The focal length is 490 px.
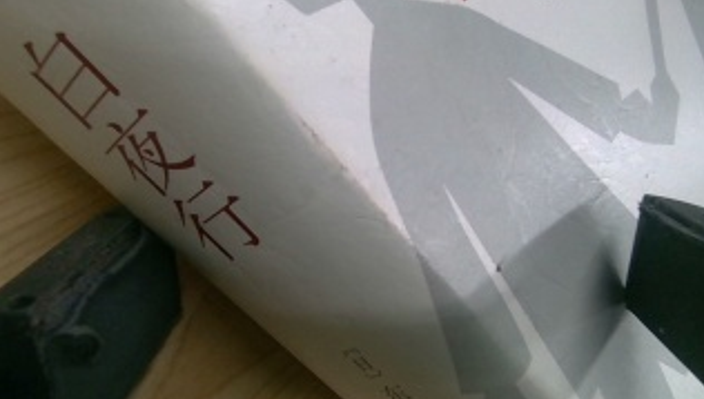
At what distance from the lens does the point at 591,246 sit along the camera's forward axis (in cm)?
8.9

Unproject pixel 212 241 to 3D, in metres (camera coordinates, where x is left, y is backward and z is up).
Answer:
(0.021, -0.072, -0.006)

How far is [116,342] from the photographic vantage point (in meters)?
0.068

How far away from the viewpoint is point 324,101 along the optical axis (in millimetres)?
64

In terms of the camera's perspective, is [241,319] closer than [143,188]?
No

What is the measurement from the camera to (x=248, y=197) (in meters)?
0.066

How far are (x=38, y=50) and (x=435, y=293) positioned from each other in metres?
0.063

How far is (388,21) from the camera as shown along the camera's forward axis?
0.235ft

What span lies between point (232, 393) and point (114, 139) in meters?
0.062

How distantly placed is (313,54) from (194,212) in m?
0.028

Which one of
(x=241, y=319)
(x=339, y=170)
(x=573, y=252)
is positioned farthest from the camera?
(x=241, y=319)

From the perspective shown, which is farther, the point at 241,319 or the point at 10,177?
the point at 241,319

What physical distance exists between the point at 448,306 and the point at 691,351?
41mm

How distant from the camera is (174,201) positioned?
69mm

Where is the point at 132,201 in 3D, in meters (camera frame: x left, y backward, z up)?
(0.033, -0.073, 0.000)

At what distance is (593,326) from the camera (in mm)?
86

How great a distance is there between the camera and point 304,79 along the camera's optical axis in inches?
2.47

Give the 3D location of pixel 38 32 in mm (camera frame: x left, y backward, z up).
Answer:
(40, -60, 21)

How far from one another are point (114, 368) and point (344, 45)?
55 mm

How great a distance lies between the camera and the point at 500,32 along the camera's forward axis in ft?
0.277

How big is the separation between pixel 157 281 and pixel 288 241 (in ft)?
0.082

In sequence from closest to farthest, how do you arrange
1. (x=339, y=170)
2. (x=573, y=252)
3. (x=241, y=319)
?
1. (x=339, y=170)
2. (x=573, y=252)
3. (x=241, y=319)

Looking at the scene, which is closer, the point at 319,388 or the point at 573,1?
the point at 573,1
